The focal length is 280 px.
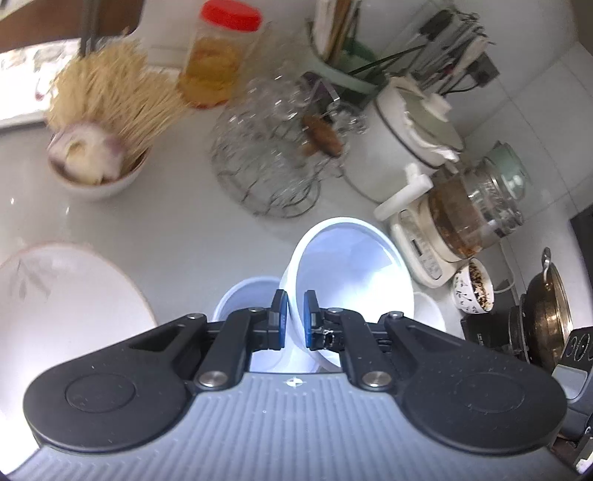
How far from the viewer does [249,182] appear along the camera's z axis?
0.359 meters

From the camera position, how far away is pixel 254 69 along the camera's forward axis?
39.6 cm

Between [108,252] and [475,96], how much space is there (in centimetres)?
100.5

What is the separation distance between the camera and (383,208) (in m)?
0.441

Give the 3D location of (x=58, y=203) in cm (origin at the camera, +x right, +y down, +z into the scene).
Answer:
(-26.8, -3.3, 22.7)

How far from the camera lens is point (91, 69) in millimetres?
184

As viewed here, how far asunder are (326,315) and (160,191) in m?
0.273

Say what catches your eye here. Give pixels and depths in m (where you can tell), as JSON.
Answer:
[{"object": "pale blue-white bowl", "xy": [352, 266], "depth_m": 0.213}, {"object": "patterned cup", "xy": [474, 288]}, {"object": "large white plate", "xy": [70, 295], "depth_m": 0.191}, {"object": "red-lidded jar", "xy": [218, 56], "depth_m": 0.338}]

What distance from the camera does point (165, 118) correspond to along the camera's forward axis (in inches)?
9.63

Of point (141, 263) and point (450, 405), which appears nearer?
point (450, 405)

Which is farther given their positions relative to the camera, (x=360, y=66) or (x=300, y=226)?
(x=360, y=66)

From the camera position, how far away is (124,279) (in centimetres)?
19.5

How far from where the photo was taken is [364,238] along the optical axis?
0.203 metres

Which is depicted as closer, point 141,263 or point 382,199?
point 141,263

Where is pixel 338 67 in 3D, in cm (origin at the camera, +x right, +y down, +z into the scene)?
(6.9, -27.2, 39.8)

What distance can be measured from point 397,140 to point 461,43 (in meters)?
0.270

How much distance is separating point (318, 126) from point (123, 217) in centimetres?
23.6

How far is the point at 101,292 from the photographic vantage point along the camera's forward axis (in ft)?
0.649
